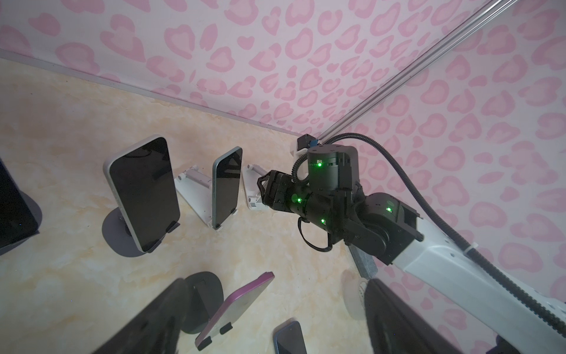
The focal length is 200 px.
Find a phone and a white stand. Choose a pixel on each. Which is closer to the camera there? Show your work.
Phone: pixel (138, 171), depth ≈ 21.7 cm
White stand: pixel (252, 171), depth ≈ 53.6 cm
Compare the depths: 21.7 < 53.6
Closer to the camera: phone
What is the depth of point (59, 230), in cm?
26.6
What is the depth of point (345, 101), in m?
0.724
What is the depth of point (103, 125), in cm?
35.3
